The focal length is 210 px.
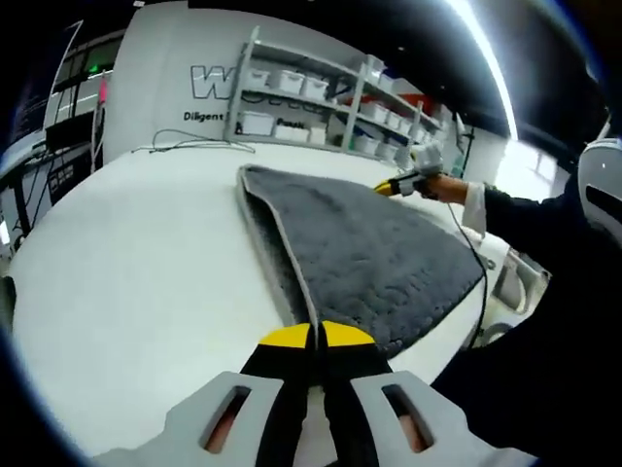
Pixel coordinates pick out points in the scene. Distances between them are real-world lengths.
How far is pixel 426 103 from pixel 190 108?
5159mm

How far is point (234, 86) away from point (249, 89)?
683 mm

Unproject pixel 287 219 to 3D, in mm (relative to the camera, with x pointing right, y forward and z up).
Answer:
(-30, 223, 15)

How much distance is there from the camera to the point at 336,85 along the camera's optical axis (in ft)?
9.458

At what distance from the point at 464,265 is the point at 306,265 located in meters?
0.235

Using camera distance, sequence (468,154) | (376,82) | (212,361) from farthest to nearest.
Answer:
(376,82) → (468,154) → (212,361)

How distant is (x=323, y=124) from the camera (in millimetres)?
3148

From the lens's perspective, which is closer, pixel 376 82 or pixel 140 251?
pixel 140 251

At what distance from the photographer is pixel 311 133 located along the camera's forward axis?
2.826 metres

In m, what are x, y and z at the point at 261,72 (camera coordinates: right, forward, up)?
(-0.637, 1.881, 1.940)

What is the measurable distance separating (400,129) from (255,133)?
268.7cm

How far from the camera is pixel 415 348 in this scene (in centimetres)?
12.0

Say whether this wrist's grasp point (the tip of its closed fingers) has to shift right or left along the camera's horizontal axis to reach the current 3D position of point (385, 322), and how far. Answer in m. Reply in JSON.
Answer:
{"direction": "right", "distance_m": 0.051}

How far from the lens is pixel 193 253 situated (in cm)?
16.9

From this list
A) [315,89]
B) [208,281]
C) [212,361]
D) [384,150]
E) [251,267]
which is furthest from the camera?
[384,150]

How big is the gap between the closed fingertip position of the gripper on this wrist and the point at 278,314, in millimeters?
25

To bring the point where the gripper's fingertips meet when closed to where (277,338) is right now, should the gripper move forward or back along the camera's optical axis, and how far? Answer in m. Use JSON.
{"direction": "back", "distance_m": 0.034}

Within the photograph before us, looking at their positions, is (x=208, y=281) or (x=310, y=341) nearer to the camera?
(x=310, y=341)

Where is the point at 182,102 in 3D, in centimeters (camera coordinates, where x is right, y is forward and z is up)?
(-180.7, 195.8, 177.5)

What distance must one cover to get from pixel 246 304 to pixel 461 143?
7.843ft

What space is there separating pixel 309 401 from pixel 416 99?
5542 millimetres

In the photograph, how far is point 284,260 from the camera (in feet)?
0.576

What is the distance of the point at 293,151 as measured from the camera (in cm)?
98.0

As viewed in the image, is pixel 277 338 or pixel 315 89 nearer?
pixel 277 338

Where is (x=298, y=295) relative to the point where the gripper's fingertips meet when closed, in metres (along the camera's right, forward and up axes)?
(-0.009, 0.018, 0.006)

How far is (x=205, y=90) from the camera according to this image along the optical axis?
2.054 m

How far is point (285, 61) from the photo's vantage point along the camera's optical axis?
215.2cm
